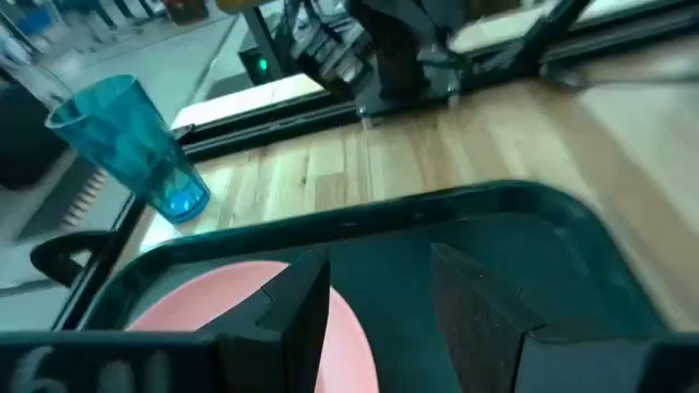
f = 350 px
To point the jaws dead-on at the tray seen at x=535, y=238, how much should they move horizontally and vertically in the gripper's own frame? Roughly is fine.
The gripper should go 14 cm right and 7 cm down.
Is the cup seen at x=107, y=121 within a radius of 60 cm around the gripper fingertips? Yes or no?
yes
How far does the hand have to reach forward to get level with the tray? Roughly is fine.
Close to 17 cm.
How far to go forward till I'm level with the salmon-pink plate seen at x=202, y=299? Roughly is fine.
17 cm ahead.
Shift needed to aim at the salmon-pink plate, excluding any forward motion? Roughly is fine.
Just 15 cm left and 14 cm down.
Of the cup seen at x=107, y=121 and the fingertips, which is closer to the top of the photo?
The cup seen at x=107, y=121 is nearer the top of the photo than the fingertips.
